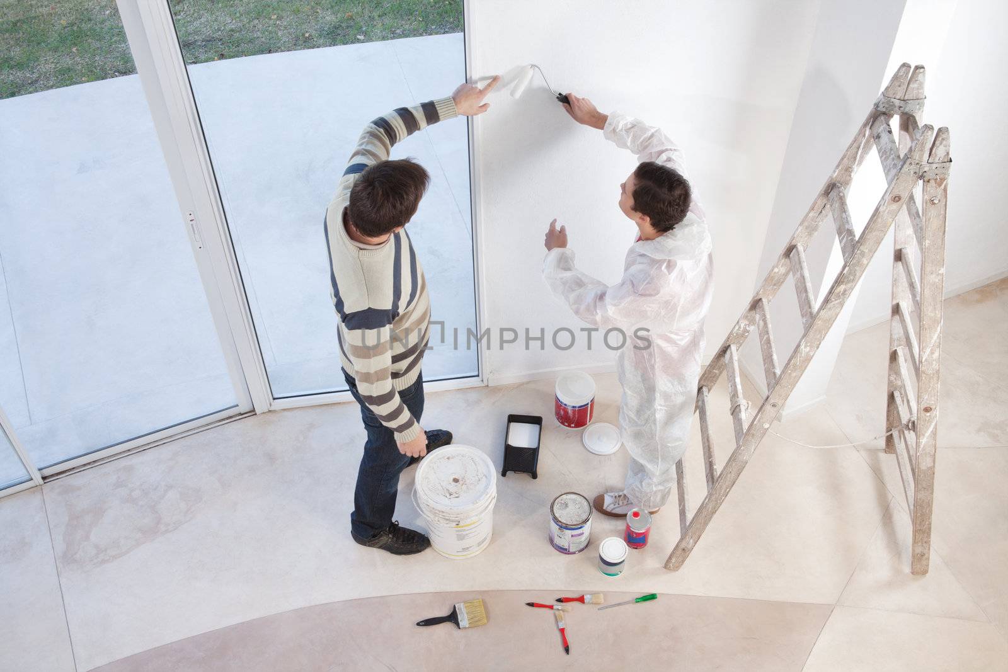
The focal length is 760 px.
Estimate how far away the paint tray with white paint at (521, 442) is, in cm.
309.4
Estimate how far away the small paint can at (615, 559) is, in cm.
267.2
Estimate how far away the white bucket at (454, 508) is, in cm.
260.4
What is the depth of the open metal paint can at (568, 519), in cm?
272.3
